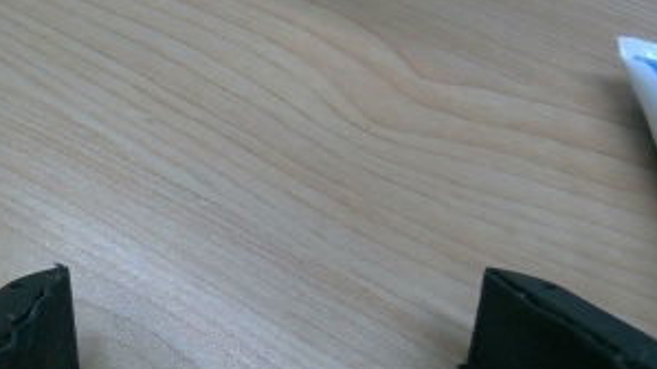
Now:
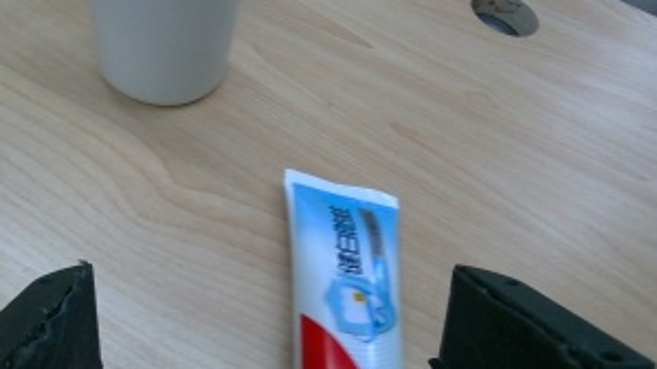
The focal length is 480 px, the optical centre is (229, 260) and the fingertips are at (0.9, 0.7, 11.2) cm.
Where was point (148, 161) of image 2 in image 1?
[369, 48]
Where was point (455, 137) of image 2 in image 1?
out of view
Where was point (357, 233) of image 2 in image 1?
out of view
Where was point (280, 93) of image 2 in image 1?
out of view
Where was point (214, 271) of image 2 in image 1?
[517, 203]
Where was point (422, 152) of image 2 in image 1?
out of view
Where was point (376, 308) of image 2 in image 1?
out of view
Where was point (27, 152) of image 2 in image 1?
[188, 43]
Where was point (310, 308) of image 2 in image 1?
out of view
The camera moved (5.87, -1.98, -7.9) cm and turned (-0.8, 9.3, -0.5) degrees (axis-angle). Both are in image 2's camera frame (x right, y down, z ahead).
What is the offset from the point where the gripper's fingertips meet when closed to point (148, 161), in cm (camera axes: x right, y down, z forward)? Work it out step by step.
Match in image 1: (369, 48)
Lens distortion: small
Without the rotation = (369, 48) rotated by (0.8, -9.3, 0.5) degrees = (290, 48)
Disparity in x = 290 - 148 = 142 px
Pixels from centre = 290 - 229 = 61 px
Depth = (focal length × move right - pixels from centre × move ahead) / disparity = (480 × 5.87 - 61 × (-7.9)) / 142 = (2817.6 - (-481.9)) / 142 = 3299.5 / 142 = 23.2 cm
Right of the camera = (x - centre x) × depth / focal length = (148 - 229) × 23.2 / 480 = -3.9 cm
Down from the camera = (y - centre y) × depth / focal length = (161 - 260) × 23.2 / 480 = -4.8 cm
Offset = (right, down, depth) - fingertips = (-3.9, -4.8, 23.2) - (0.9, 0.7, 11.2) = (-4.8, -5.5, 12.0) cm
Would closing now pinch that exact spot? no
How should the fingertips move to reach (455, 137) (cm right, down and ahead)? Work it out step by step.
Match in image 1: out of view, so can't triangulate
Estimated depth ≈ 26.7 cm
Right of the camera = (x - centre x) × depth / focal length = (455 - 229) × 26.7 / 480 = 12.6 cm
Down from the camera = (y - centre y) × depth / focal length = (137 - 260) × 26.7 / 480 = -6.8 cm
Offset = (right, down, depth) - fingertips = (12.6, -6.8, 26.7) - (0.9, 0.7, 11.2) = (11.7, -7.5, 15.5) cm
Would closing now pinch that exact spot? no
